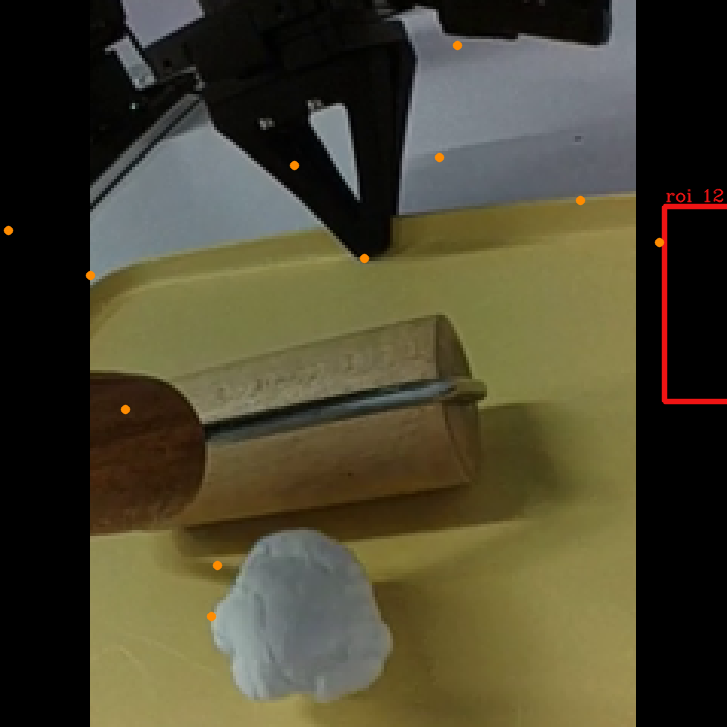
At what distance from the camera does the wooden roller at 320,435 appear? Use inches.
6.6 in

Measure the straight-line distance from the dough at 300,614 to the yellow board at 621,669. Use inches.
2.6 in

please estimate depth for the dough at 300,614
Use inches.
5.7 in

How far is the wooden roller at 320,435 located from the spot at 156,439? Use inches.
2.3 in

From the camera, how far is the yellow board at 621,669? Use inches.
5.4 in

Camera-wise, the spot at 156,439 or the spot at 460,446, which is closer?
the spot at 156,439

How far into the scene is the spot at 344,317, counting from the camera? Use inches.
10.6 in

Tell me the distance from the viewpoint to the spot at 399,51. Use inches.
9.9 in

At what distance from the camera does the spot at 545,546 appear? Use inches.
6.5 in

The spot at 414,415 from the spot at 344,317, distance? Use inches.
4.4 in

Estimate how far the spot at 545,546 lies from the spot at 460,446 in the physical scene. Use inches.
1.2 in

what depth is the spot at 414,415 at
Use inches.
6.4 in

